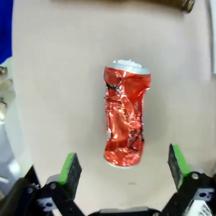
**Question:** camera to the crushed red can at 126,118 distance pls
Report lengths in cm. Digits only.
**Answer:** 18.2

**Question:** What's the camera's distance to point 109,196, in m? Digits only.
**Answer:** 0.273

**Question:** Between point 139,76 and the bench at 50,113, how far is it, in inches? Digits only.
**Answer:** 5.9

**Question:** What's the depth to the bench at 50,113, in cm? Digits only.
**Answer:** 24.6

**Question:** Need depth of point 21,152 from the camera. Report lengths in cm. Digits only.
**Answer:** 149.3

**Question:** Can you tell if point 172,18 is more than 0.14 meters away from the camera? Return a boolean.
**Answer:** true

